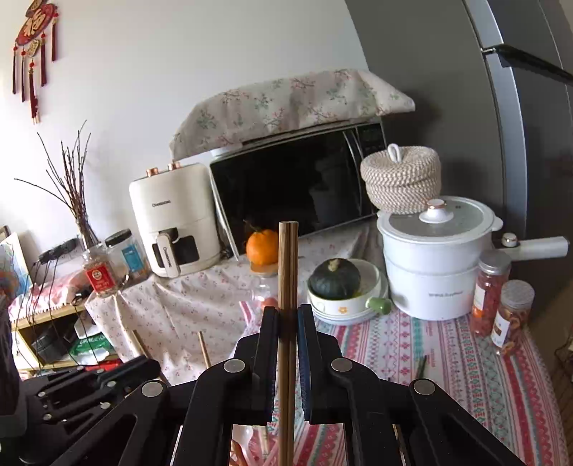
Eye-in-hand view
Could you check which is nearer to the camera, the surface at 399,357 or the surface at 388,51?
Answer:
the surface at 399,357
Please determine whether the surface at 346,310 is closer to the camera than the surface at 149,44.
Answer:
yes
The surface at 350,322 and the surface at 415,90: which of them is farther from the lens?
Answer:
the surface at 415,90
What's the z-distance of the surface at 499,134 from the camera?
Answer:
0.421 m
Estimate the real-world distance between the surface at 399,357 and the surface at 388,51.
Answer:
0.890 m
